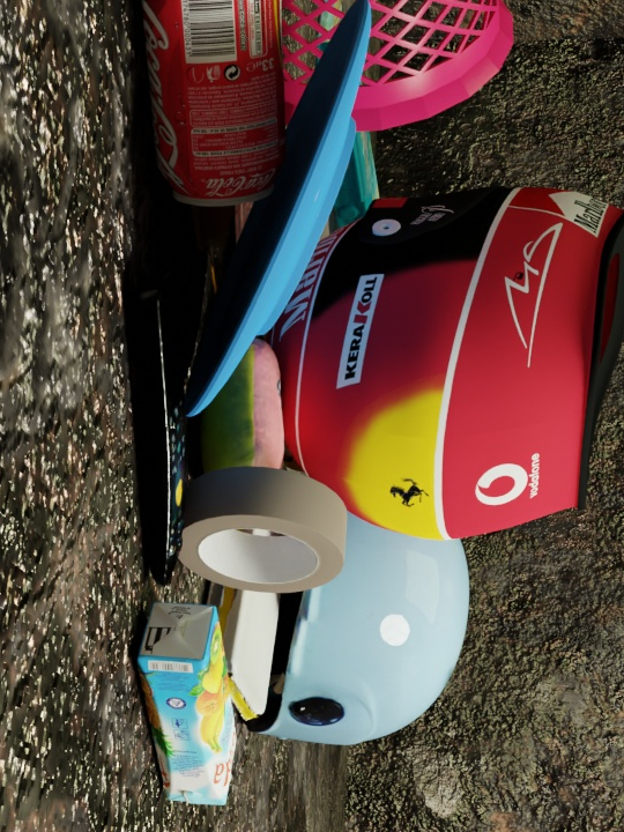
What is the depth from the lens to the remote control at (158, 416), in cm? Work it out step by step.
Edge pixels: (146, 288), (168, 582)
Actual size across the view ≈ 14.1 cm
Size in the image = √((168 − 146)² + (582 − 288)²) = 295 px
Focal length ≈ 1060 px
Depth = focal length × actual size ÷ size in the image = 1060 × 14.1 ÷ 295 = 50.7 cm
